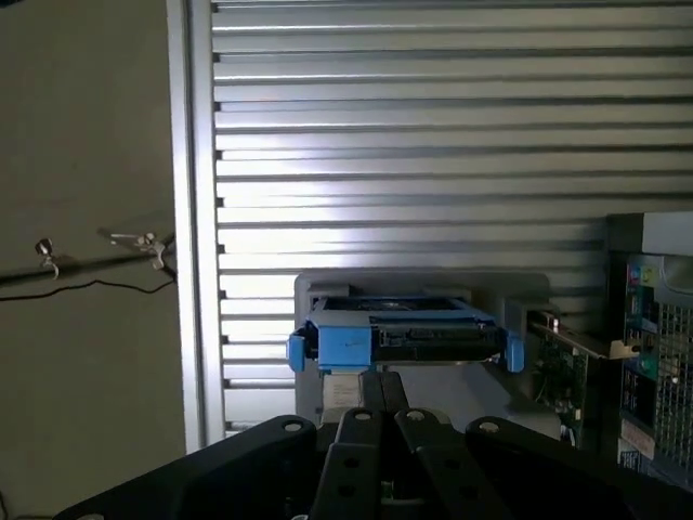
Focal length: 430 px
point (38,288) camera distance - 129.9cm
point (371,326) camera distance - 21.9cm
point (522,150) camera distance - 36.0cm
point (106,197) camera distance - 126.6cm
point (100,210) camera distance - 126.9cm
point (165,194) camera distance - 125.3cm
